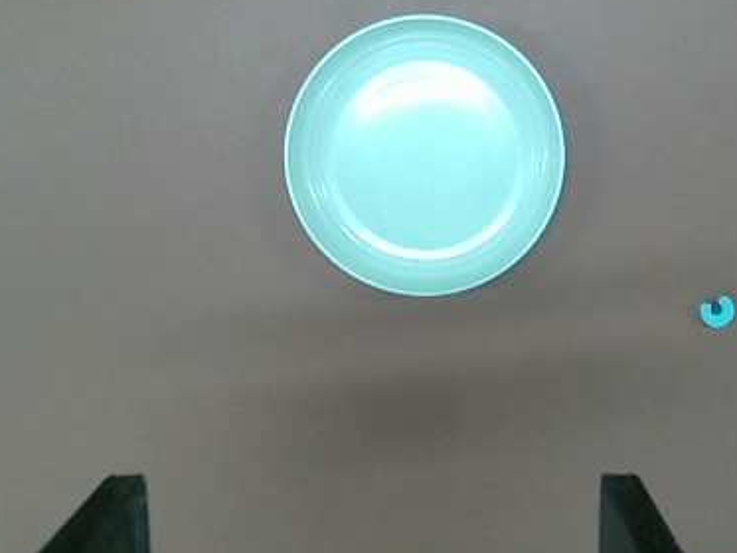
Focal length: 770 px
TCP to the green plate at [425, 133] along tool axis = 0.397 metres
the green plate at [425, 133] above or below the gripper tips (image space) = above
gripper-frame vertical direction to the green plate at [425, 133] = up
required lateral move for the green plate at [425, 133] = right
